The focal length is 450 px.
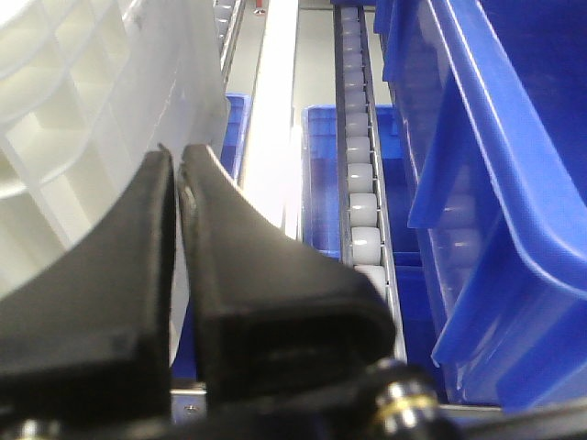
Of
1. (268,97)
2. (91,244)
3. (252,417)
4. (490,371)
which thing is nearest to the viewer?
(252,417)

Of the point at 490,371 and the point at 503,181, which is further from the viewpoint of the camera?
the point at 490,371

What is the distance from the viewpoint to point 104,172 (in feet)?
0.630

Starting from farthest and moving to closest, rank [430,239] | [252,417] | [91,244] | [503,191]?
[430,239] > [503,191] > [91,244] > [252,417]

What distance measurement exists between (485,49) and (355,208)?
201 millimetres

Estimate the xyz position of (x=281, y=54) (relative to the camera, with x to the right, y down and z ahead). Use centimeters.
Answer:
(-1.2, -15.6, 47.1)

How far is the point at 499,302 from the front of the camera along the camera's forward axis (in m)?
0.196

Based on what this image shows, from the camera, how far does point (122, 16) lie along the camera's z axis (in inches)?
8.24

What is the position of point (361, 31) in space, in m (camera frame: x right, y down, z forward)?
(0.090, -0.228, 0.597)

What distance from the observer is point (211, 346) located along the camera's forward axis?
0.057 m

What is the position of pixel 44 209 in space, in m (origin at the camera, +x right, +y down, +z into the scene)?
(-0.090, 0.002, 0.166)

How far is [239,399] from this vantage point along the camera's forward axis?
0.062 meters

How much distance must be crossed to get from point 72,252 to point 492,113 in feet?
0.503

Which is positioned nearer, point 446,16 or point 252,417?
point 252,417

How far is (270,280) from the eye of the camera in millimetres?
61

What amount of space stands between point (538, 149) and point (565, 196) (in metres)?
0.020

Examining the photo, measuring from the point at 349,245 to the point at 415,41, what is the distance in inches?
6.26

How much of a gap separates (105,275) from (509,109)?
0.517 feet

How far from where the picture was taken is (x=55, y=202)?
6.80 inches

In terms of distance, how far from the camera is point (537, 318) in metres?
0.174

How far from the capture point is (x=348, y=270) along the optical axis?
0.065m

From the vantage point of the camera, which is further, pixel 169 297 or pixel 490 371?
pixel 490 371

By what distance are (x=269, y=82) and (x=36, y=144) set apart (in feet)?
0.973
